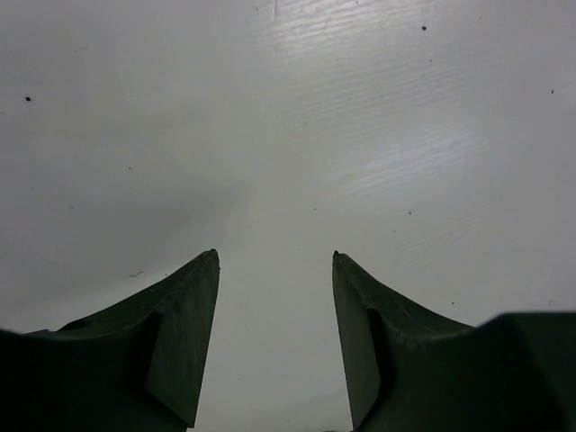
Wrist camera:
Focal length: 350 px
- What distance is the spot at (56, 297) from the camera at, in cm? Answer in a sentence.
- The z-distance from the camera to the spot at (56, 297) is 24.8 cm.
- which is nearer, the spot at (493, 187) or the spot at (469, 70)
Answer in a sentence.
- Comparing how far the spot at (493, 187) and the spot at (469, 70) are from the camera, the nearer is the spot at (469, 70).
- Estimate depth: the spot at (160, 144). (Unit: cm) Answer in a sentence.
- As far as I can tell, the spot at (160, 144) is 21.7 cm from the camera.
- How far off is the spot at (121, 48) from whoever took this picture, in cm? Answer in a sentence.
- Looking through the camera, the spot at (121, 48) is about 19.0 cm away.
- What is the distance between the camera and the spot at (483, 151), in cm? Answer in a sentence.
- Relative to the camera, the spot at (483, 151) sits at a depth of 26.8 cm.
